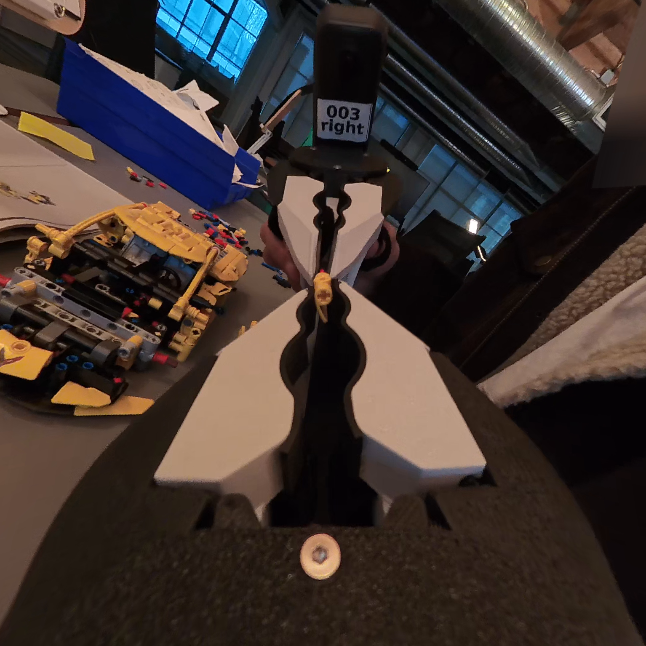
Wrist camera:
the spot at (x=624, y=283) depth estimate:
23.6 cm.
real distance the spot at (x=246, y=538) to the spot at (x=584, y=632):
4.6 cm.
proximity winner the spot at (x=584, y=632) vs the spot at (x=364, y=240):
The spot at (x=584, y=632).
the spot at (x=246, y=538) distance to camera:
5.2 cm.
